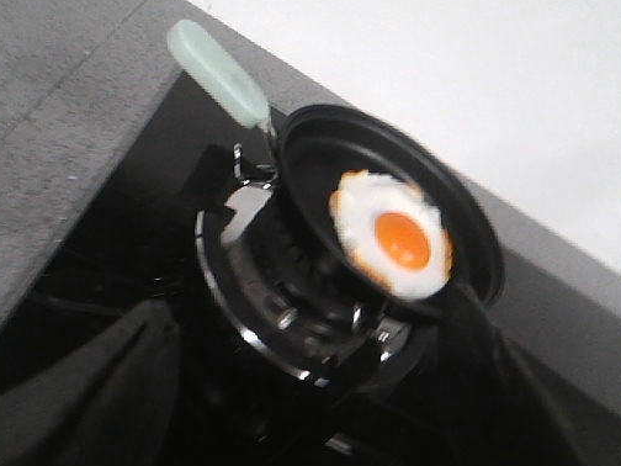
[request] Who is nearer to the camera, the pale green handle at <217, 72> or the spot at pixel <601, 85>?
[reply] pale green handle at <217, 72>
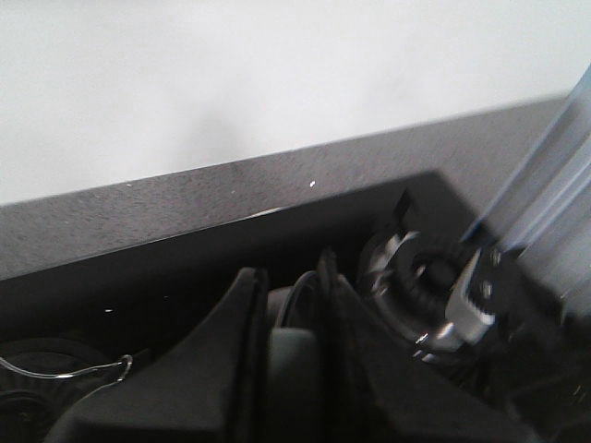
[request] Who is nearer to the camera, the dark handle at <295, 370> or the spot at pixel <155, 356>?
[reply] dark handle at <295, 370>
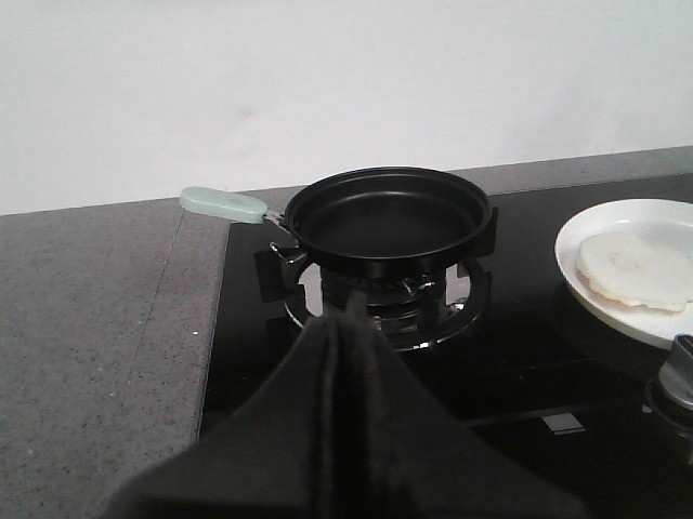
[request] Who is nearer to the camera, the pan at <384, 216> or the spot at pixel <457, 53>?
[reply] pan at <384, 216>
